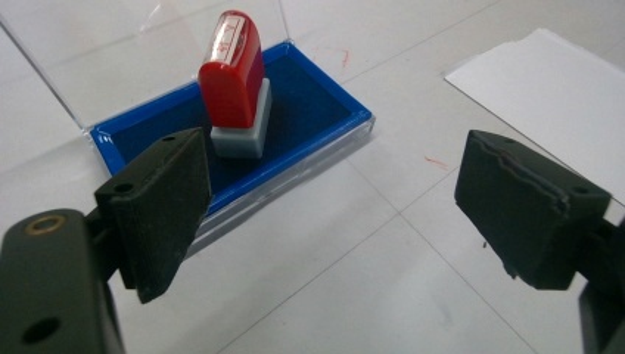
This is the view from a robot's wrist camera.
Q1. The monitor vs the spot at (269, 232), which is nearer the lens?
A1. monitor not visible

